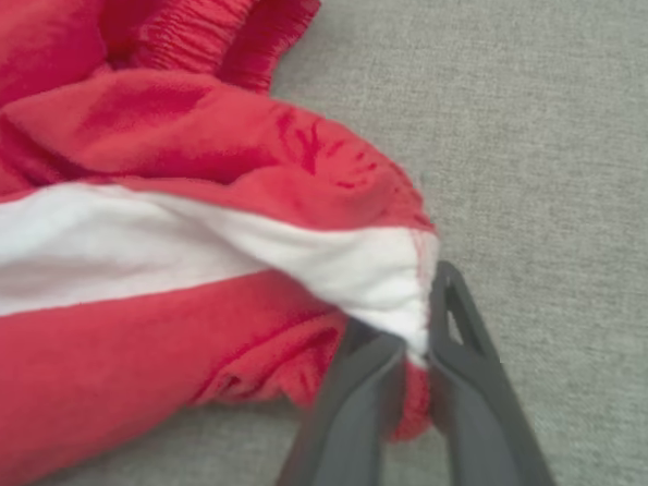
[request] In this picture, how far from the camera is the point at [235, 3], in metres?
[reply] approx. 0.15 m
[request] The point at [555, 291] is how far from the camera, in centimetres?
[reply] approx. 12 cm
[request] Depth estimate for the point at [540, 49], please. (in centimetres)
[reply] approx. 18 cm
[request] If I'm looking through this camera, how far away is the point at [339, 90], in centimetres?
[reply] approx. 17 cm
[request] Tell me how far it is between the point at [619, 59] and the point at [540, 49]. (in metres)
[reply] approx. 0.03 m
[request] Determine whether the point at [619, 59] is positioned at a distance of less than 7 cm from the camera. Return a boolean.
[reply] false
